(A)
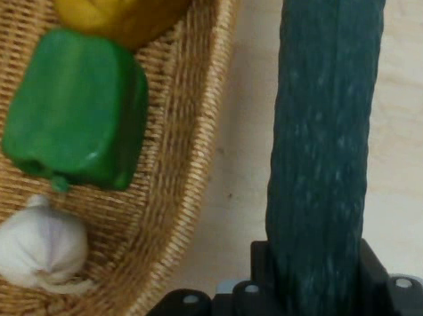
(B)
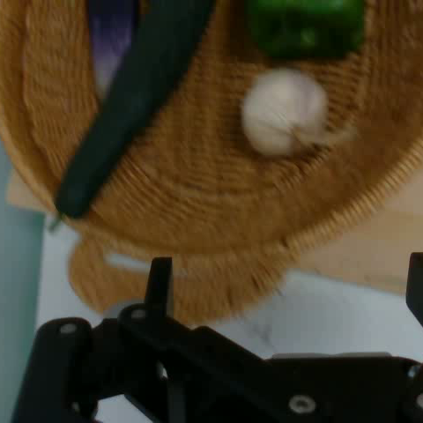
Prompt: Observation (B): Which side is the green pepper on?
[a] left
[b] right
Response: [b]

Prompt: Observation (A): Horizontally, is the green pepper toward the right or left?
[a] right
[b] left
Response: [b]

